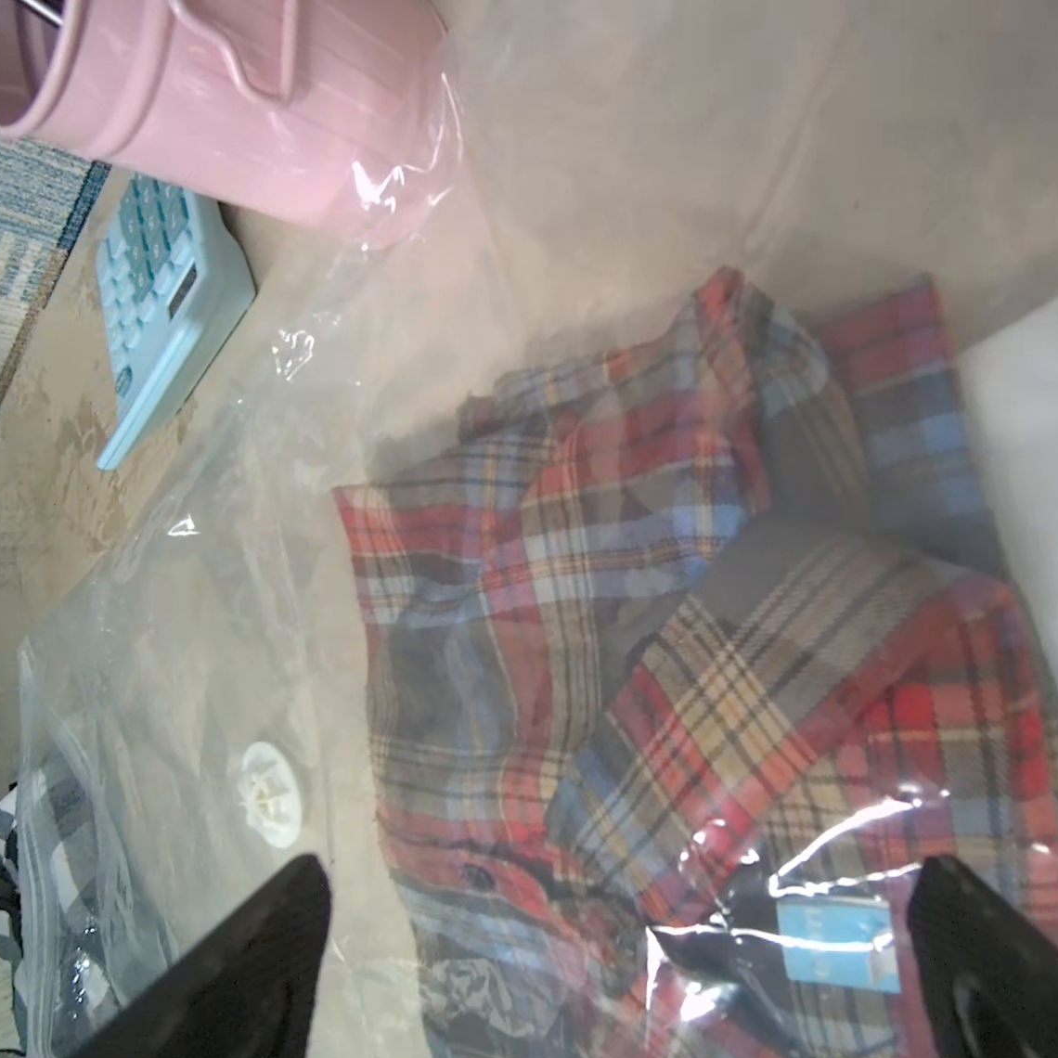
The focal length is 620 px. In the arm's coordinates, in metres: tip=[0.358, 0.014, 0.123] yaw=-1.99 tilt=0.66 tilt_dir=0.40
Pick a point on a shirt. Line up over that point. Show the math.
Shirt: at (709, 693)
Spot straight below the gripper: (757, 769)
Offset right in the image ≈ -0.013 m
Offset up in the image ≈ 0.015 m
Image right, in the arm's axes = (cos(yaw), sin(yaw)) = (cos(-1.99), sin(-1.99)) = (-0.407, -0.913)
Image up, in the arm's axes = (-sin(yaw), cos(yaw)) = (0.913, -0.407)
Move = offset right × image right + offset up × image up = -0.013 × (-0.407, -0.913) + 0.015 × (0.913, -0.407) = (0.019, 0.006) m
Goal = tip + move = (0.358, 0.014) + (0.019, 0.006) = (0.377, 0.020) m
Distance to move = √(0.019² + 0.006²) = 0.01992 m
Lined up before the move (within 0.02 m)? 0.01992 < 0.02, so yes
